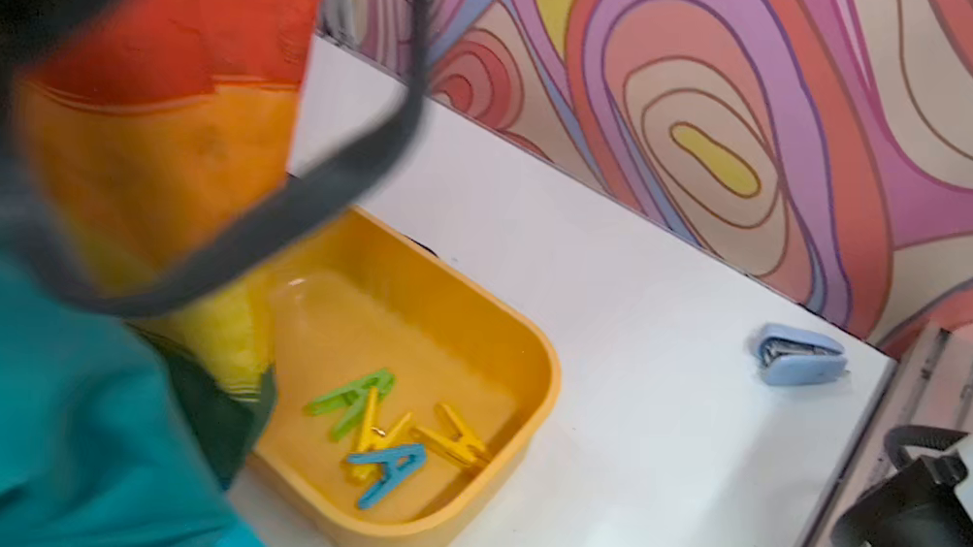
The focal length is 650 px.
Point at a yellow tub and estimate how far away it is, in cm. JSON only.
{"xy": [373, 308], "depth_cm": 48.4}
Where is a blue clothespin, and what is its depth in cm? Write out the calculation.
Pixel: (800, 357)
Opposite edges: (756, 354), (845, 354)
Size in pixels = 845 − 756 = 89 px
True size ≈ 6.6 cm
Depth = focal length × true size ÷ size in pixels = 650 × 6.6 ÷ 89 = 48.2 cm
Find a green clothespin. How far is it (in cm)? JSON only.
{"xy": [348, 398], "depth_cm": 42.7}
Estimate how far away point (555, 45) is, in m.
0.642
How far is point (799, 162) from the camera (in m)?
0.533
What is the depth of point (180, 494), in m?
0.188
